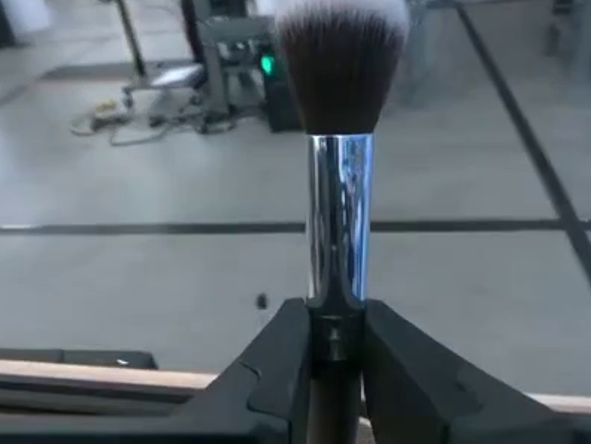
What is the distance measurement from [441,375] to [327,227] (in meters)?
0.034

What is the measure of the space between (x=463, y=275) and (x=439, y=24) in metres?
3.074

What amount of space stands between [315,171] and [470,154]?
7.645 feet

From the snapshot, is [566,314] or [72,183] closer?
[566,314]

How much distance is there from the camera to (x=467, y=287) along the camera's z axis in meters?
1.556

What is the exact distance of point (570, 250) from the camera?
164.4 centimetres

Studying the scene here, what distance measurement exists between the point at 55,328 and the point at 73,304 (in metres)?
0.115

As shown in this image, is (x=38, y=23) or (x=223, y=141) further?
(x=38, y=23)

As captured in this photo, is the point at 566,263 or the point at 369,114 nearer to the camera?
the point at 369,114

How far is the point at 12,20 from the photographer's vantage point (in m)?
4.761

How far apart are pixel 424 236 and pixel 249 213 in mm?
729

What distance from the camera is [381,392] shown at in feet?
0.280

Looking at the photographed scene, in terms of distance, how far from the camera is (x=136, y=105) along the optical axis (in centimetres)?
325.5

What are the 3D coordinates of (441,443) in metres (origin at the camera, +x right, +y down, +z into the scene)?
(0.019, 0.028, 0.061)

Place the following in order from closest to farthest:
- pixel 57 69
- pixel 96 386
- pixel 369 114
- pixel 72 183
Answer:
1. pixel 369 114
2. pixel 96 386
3. pixel 72 183
4. pixel 57 69

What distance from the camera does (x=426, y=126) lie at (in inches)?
100.24

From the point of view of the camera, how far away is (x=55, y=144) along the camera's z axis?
2.911 m

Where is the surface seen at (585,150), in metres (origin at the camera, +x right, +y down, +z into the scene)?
(1.293, -0.318, 2.173)

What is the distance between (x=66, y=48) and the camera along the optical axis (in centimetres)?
470.7

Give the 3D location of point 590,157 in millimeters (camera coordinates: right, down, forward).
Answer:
(1276, -277, 2112)

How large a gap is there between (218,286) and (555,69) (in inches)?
99.87

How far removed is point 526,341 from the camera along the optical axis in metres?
1.358

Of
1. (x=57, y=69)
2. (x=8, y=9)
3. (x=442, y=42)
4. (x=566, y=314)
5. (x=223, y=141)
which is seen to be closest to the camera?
(x=566, y=314)
